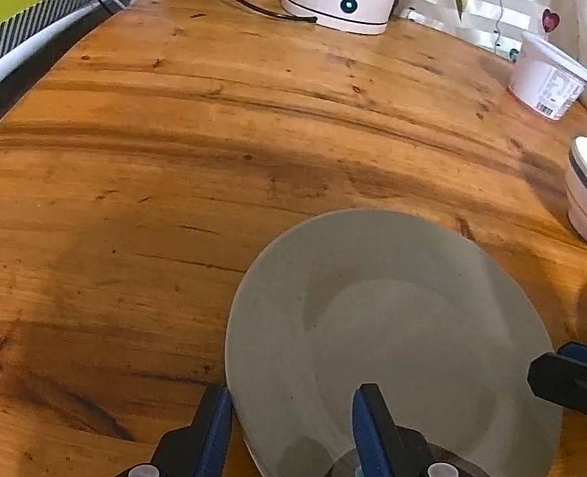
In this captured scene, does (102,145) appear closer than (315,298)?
No

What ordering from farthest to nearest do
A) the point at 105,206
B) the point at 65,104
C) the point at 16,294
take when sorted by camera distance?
1. the point at 65,104
2. the point at 105,206
3. the point at 16,294

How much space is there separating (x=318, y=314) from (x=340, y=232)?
0.135 ft

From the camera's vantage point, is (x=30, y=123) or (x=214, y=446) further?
(x=30, y=123)

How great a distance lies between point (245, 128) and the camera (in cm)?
27.5

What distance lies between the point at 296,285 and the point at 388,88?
0.29 metres

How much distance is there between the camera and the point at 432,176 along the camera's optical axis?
286 millimetres

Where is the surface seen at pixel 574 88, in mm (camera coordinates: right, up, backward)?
(360, 208, -415)

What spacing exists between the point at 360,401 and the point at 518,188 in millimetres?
288

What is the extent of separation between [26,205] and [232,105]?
0.16 m

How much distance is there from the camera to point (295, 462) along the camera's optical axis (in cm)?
11.1

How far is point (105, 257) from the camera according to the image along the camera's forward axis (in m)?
0.18

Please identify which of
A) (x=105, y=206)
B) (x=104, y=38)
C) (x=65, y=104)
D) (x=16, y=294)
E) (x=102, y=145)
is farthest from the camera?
(x=104, y=38)

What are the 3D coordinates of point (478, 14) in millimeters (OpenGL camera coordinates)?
(331, 417, -612)

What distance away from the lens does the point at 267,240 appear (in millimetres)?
212

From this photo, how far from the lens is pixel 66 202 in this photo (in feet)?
0.67

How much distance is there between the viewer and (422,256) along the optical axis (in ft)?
0.59

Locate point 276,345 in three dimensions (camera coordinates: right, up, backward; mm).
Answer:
(-6, -36, -134)

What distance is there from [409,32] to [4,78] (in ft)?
1.74

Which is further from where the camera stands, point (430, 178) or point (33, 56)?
point (33, 56)

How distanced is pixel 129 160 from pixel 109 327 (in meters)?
0.11

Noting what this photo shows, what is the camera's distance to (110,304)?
0.557ft

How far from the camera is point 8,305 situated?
157 millimetres
